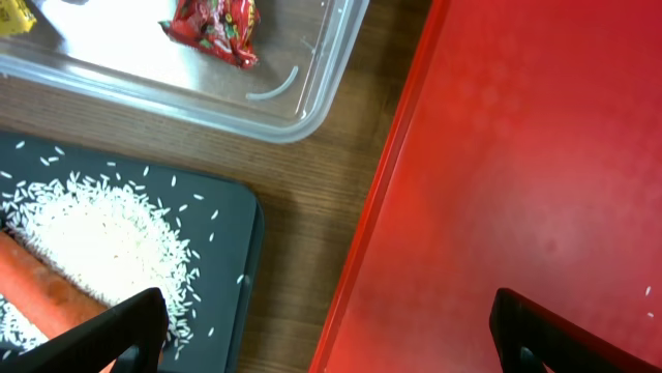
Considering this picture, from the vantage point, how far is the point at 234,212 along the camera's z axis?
22.8 cm

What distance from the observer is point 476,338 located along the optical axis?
259mm

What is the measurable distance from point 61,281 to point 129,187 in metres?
0.075

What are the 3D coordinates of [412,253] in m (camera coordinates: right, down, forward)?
(0.059, 0.048, 0.244)

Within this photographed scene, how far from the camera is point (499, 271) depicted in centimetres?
25.2

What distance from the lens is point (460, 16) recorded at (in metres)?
0.220

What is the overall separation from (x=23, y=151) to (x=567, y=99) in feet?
1.195

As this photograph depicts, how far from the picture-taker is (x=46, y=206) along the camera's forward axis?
215mm

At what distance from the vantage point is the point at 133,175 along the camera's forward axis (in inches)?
8.56

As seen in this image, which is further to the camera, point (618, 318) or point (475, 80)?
point (618, 318)

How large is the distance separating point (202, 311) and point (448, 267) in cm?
18.0

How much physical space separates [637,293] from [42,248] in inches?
17.26

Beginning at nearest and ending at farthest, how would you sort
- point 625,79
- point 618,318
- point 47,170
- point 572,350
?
1. point 572,350
2. point 47,170
3. point 625,79
4. point 618,318

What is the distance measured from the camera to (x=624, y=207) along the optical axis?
251 mm

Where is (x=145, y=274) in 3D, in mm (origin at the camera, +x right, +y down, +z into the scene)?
(-127, 59, 227)

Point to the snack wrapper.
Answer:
[212,24]

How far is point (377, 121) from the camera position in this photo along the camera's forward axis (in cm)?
23.0

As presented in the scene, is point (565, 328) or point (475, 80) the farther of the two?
point (475, 80)
